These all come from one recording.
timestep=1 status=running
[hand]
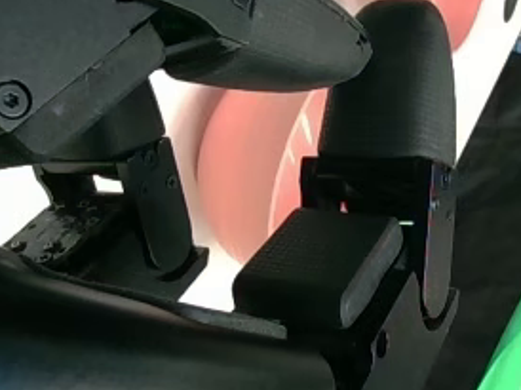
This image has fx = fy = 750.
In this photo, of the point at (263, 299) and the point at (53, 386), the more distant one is the point at (263, 299).
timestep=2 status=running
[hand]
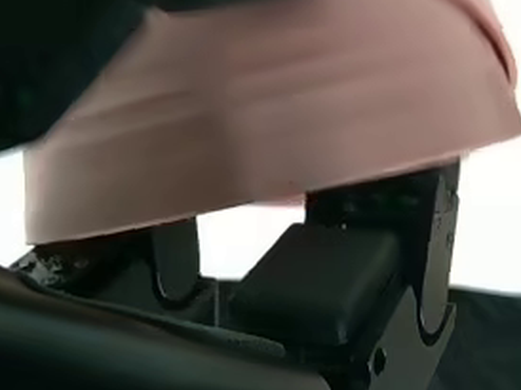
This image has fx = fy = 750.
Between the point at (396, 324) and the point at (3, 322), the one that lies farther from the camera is the point at (396, 324).
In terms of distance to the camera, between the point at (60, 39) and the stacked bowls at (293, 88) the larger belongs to the stacked bowls at (293, 88).
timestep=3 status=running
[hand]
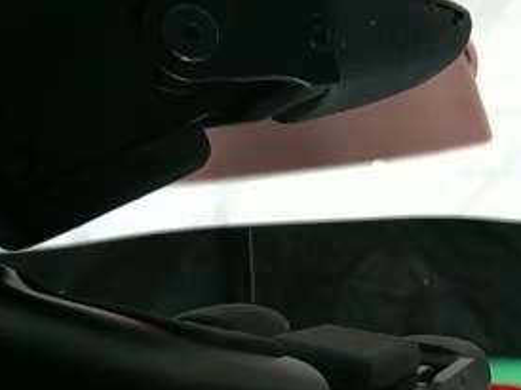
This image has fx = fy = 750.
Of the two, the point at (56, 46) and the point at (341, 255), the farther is the point at (341, 255).
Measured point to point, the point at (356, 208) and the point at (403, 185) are 0.048 m apart.
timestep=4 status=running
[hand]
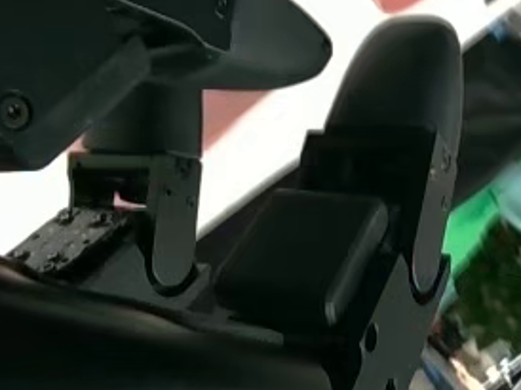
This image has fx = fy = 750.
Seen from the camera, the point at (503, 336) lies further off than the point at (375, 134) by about 3.777 m.
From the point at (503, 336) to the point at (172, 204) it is 4.061 m.
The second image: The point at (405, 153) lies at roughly 0.120 m from the camera.
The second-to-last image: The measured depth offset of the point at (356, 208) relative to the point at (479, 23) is 0.225 m.
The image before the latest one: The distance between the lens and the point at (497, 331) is 0.820 m.
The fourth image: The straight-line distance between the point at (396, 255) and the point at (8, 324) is 0.069 m.
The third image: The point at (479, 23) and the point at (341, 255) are 0.564 m apart.
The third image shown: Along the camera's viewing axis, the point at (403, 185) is 0.502 m out.
